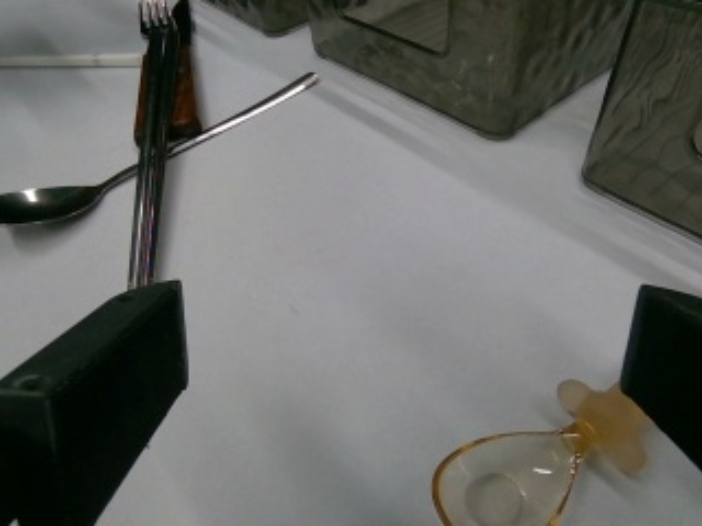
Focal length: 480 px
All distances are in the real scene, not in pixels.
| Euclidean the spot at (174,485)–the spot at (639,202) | 19.3 cm. |
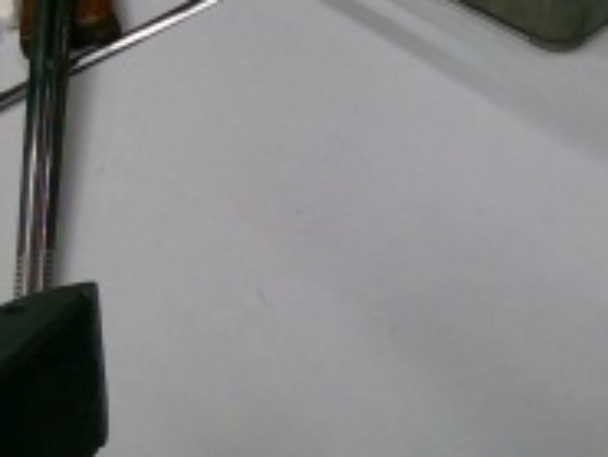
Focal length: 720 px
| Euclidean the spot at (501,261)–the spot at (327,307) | 4.5 cm. |
